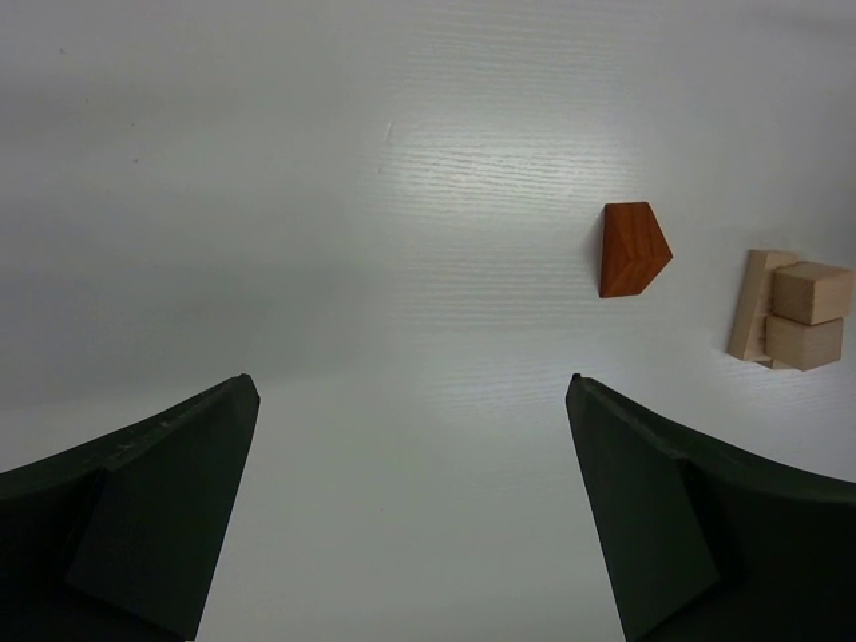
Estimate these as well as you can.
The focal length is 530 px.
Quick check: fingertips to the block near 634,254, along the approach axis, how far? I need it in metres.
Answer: 0.139 m
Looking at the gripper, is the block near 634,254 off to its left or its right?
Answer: Right
